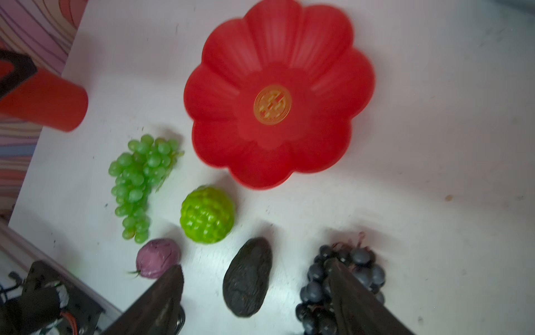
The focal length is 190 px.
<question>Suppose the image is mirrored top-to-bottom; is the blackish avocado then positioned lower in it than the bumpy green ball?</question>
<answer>no</answer>
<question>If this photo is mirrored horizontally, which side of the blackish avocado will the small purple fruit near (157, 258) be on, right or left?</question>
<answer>right</answer>
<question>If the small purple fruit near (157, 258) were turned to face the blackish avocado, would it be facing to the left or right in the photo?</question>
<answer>right</answer>
